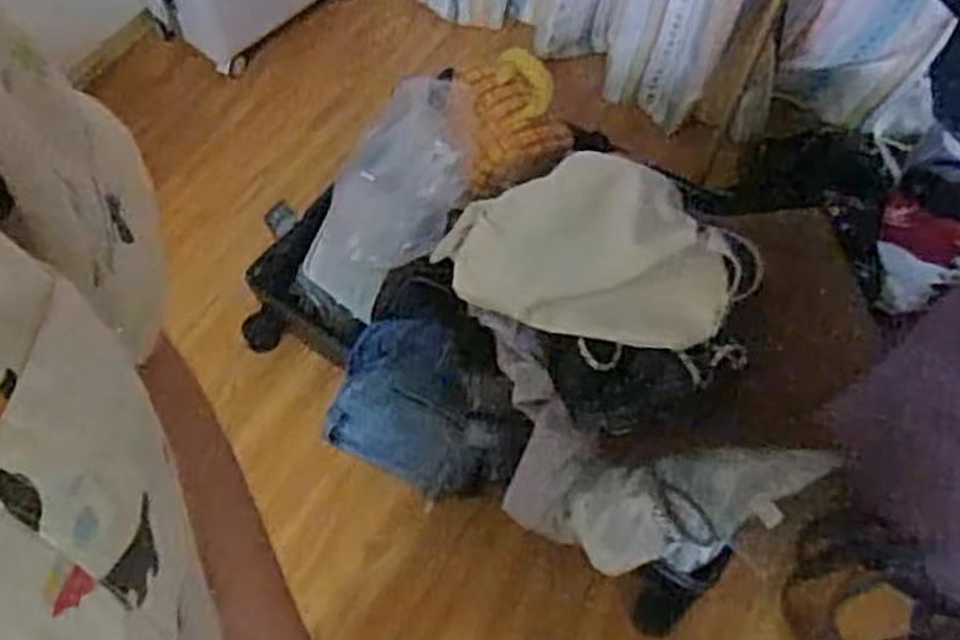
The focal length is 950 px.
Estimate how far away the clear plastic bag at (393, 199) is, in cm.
157.7
